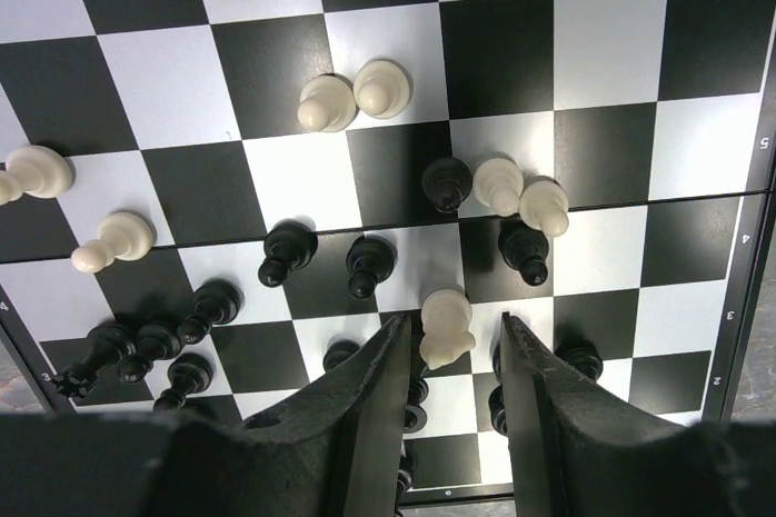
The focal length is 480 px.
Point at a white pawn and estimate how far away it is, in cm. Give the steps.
Position in the image: (38, 175)
Endpoints: (20, 148), (27, 193)
Size in pixels = √((27 − 20)² + (193 − 148)²) = 46 px
Real size ≈ 1.3 cm
Depth = focal length × real size ÷ size in pixels = 480 × 1.3 ÷ 46 = 13.6 cm
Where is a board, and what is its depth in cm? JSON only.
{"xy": [630, 95], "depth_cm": 14.3}
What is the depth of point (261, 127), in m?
0.14
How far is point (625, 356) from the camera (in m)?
0.19
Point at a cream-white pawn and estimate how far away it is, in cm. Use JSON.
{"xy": [123, 244], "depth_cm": 14.9}
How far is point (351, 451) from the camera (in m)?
0.07
